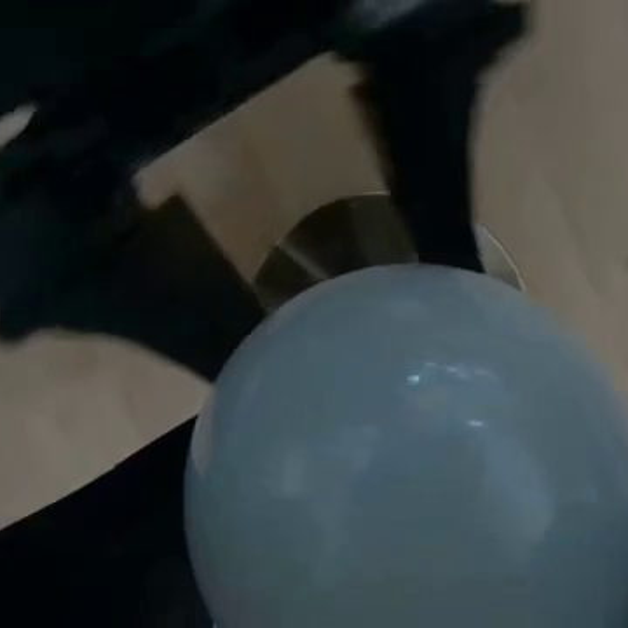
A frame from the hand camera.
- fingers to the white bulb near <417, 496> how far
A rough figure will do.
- 0.05 metres
